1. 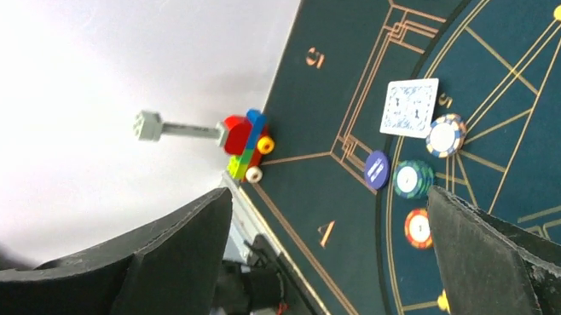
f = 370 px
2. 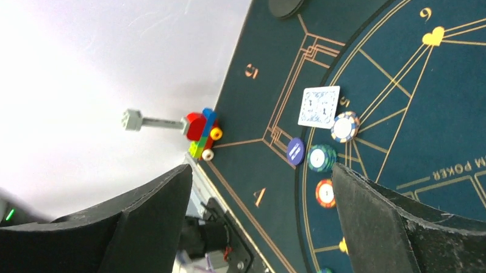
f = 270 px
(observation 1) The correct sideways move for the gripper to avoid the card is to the left.
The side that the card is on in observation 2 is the right.
